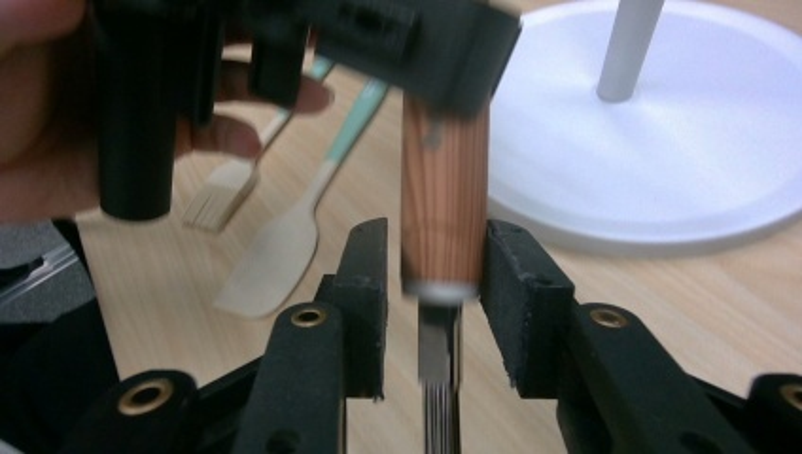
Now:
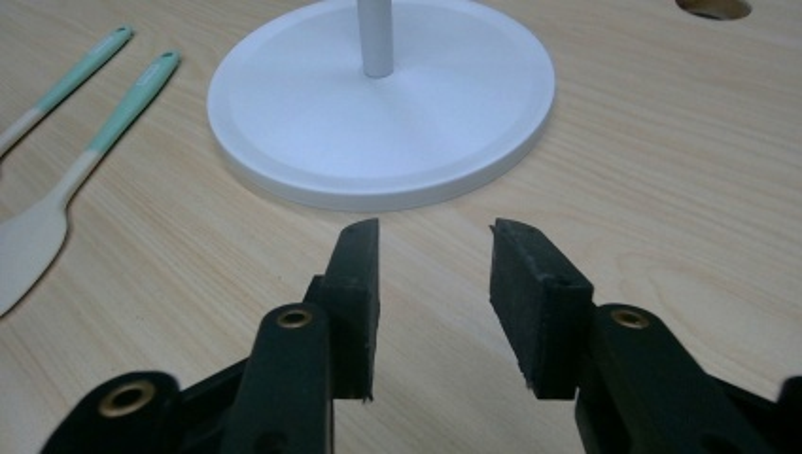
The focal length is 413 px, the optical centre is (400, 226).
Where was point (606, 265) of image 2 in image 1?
out of view
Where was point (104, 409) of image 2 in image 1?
on the gripper
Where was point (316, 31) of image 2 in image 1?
[536, 44]
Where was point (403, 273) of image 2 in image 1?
[659, 331]
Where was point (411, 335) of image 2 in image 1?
hidden
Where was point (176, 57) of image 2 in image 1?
hidden
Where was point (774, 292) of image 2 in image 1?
out of view
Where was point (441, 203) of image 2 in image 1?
[699, 255]
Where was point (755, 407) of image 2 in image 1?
on the gripper
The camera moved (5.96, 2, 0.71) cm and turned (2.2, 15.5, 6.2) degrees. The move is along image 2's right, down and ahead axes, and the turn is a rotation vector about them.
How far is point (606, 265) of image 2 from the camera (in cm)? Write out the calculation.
Match in image 1: out of view, so can't triangulate
Depth: about 17.4 cm
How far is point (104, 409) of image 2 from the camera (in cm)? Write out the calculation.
Match in image 1: it moves with the camera, so can't triangulate
Depth: about 5.5 cm
